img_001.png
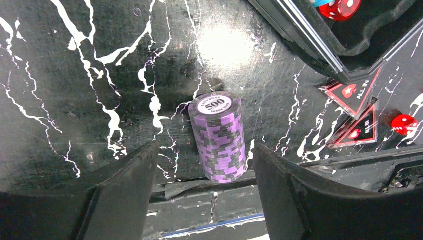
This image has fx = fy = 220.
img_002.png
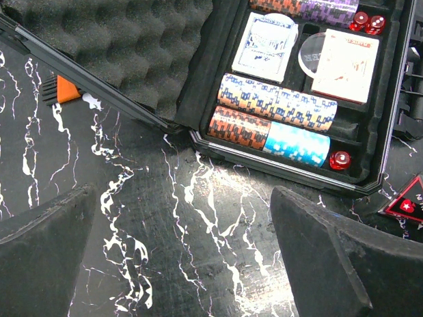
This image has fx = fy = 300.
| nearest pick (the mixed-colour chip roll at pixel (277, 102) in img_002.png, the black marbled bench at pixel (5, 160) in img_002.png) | The mixed-colour chip roll. |
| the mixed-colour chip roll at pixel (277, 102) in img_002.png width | 39 millimeters. |
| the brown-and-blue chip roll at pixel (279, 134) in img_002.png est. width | 35 millimeters. |
